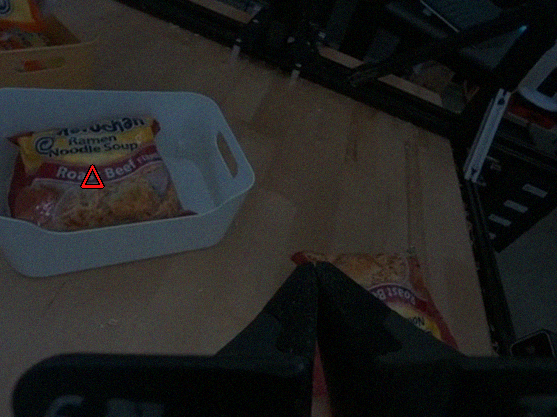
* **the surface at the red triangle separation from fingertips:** 252 millimetres
